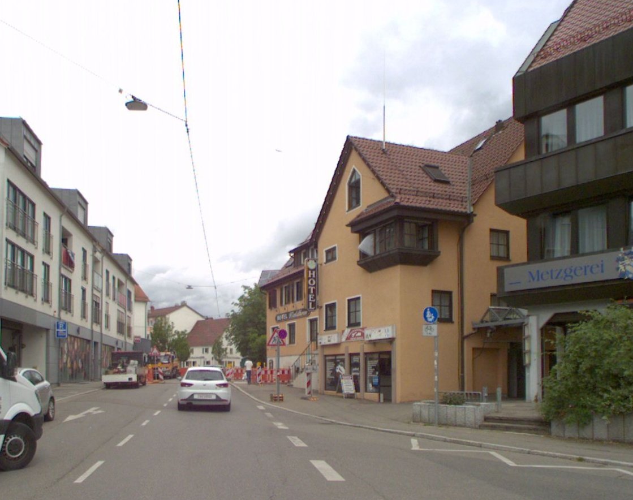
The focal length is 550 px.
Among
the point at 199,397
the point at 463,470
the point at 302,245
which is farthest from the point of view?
the point at 302,245

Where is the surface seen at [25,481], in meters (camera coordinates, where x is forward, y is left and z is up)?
(6.11, 3.71, -2.86)

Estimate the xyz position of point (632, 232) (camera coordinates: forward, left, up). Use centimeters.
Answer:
(1578, -770, 25)

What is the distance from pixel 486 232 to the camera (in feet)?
82.4

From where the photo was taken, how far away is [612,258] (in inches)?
595

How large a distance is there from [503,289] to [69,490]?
13.8m

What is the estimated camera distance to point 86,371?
37253 mm

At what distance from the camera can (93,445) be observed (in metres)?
9.02

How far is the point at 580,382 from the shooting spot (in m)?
12.0

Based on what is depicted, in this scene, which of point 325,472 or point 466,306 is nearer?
point 325,472

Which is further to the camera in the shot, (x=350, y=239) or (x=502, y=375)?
(x=350, y=239)

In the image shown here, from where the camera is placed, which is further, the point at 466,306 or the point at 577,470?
the point at 466,306

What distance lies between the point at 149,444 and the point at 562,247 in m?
12.9

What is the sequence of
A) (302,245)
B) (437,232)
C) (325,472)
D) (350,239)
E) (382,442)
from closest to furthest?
1. (325,472)
2. (382,442)
3. (437,232)
4. (350,239)
5. (302,245)

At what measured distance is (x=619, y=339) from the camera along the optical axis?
11.5 meters

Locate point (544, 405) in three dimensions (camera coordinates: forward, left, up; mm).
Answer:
(12529, -4825, -3379)

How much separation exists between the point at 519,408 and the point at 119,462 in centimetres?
1073

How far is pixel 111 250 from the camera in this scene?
1886 inches

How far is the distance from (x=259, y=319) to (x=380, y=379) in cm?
2957

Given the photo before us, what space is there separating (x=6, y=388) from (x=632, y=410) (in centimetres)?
1101

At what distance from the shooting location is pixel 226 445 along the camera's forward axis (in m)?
9.43

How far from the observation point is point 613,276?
49.4 ft

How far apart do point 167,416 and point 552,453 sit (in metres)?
9.62
